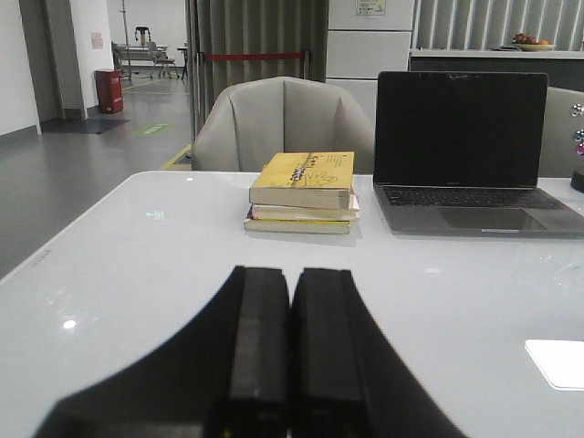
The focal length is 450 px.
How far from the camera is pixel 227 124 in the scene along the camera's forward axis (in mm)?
1138

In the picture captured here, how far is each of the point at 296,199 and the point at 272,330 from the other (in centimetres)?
55.0

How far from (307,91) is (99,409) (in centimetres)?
118.1

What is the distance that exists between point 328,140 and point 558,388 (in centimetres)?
89.0

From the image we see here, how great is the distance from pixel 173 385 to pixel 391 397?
34 mm

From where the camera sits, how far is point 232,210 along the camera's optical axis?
0.735m

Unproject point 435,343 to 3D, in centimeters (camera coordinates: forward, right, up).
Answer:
(41.8, 13.3, -13.4)

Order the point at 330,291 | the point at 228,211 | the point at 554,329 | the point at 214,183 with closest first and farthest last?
1. the point at 330,291
2. the point at 554,329
3. the point at 228,211
4. the point at 214,183

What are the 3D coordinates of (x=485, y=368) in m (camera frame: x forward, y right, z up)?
(0.388, 0.166, -0.146)

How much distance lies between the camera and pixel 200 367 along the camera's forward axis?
0.074 meters

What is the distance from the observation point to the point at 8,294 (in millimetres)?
498

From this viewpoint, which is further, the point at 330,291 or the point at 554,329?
the point at 554,329

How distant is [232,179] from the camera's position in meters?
0.889

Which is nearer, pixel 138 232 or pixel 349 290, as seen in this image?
pixel 349 290

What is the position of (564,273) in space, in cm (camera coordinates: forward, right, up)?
(54.5, 32.8, -9.0)

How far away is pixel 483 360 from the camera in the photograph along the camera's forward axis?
0.397 metres

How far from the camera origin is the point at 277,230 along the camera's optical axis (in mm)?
650

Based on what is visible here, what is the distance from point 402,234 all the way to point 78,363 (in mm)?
437

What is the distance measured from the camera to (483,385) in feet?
1.211

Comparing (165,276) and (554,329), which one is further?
(165,276)

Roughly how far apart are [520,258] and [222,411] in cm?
59.8

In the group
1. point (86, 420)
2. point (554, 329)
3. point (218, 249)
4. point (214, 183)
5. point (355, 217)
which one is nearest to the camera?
point (86, 420)

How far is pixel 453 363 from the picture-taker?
393mm
